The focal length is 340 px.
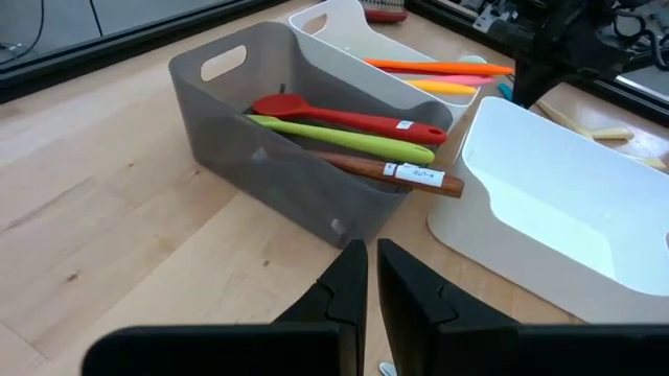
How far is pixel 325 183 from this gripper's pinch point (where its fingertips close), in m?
0.115

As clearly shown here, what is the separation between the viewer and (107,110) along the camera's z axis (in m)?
0.303

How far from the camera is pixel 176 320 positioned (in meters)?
0.203

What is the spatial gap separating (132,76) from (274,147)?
0.734 ft

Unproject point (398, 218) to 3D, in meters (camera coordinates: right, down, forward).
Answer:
(0.054, 0.024, 0.299)

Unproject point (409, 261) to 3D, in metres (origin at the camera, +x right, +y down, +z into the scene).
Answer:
(0.018, 0.018, 0.087)

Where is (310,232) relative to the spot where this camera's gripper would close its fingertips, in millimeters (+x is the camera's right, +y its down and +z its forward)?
(-31, 13, 157)

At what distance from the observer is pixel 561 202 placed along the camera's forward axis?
35.0 cm

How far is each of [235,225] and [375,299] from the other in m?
0.118

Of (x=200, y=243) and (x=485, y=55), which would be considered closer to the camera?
(x=200, y=243)

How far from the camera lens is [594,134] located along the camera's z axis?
1.624 ft

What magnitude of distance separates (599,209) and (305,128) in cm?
30.4

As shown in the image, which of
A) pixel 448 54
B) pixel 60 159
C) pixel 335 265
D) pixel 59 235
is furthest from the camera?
pixel 448 54

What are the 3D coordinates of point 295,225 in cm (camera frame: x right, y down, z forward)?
(-3.3, 2.7, 26.9)

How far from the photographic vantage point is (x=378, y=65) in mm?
371

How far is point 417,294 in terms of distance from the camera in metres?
0.069

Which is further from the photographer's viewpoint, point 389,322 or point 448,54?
point 448,54

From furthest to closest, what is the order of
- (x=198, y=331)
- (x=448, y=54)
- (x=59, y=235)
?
(x=448, y=54)
(x=59, y=235)
(x=198, y=331)

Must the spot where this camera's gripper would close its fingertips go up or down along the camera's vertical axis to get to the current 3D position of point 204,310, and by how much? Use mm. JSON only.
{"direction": "down", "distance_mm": 55}

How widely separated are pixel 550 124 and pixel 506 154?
0.048 m

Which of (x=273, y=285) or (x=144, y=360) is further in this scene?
(x=273, y=285)

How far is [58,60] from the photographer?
0.304 meters

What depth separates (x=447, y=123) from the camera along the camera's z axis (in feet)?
0.903

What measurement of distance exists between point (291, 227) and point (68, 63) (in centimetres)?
26.3

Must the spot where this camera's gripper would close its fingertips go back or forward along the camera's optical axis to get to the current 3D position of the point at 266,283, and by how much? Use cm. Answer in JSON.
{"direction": "forward", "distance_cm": 12.2}

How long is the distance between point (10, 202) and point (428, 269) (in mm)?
283

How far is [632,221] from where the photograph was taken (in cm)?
31.8
